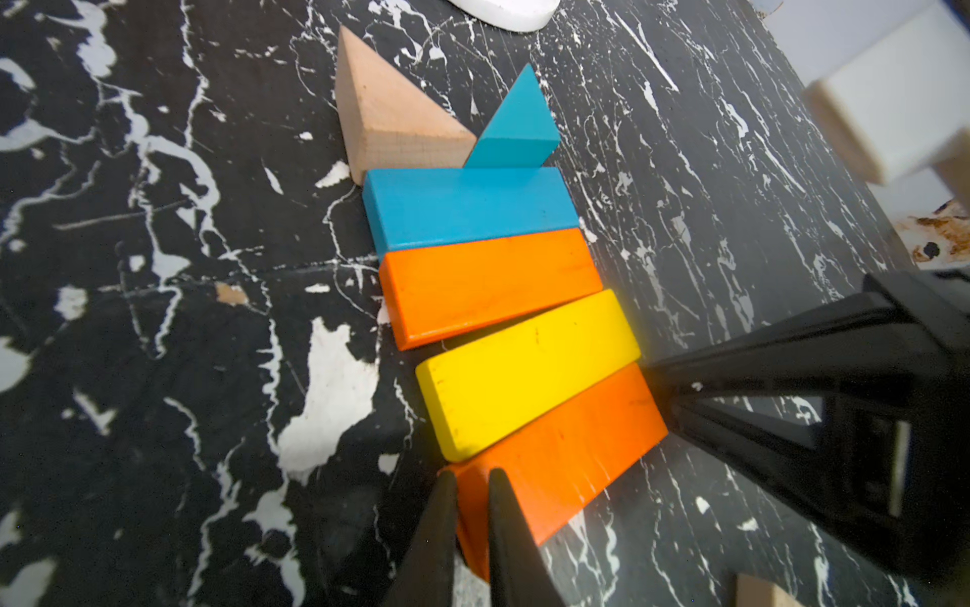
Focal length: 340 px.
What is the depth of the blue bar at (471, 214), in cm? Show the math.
Real size ≈ 2.9 cm
Endpoints: (464, 168), (476, 240)
Size in the image = √((476 - 464)² + (240 - 168)²) = 73 px
Distance from the camera = focal length · real size / size in the image = 340 · 2.9 / 73 = 13.5 cm
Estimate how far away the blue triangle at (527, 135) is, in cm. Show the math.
Real size ≈ 2.9 cm
Endpoints: (494, 114), (553, 152)
Size in the image = √((553 - 494)² + (152 - 114)²) = 70 px
Distance from the camera = focal length · real size / size in the image = 340 · 2.9 / 70 = 14.1 cm
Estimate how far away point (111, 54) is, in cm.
10.8
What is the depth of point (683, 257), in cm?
20.4
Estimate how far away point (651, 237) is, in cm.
19.7
